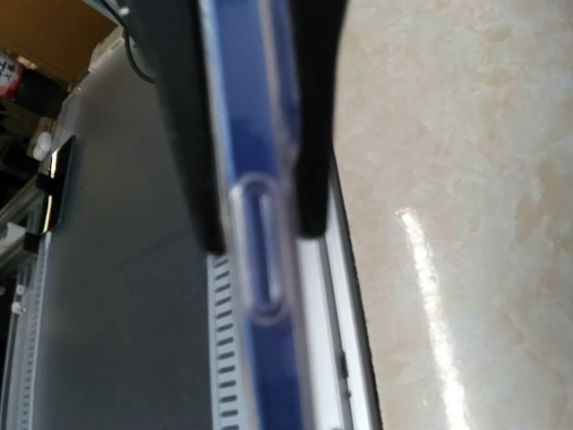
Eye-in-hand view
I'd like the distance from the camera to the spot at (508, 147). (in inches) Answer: about 9.9 inches
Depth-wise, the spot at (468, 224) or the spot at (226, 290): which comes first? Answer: the spot at (468, 224)
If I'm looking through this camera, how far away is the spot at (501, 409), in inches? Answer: about 8.1 inches
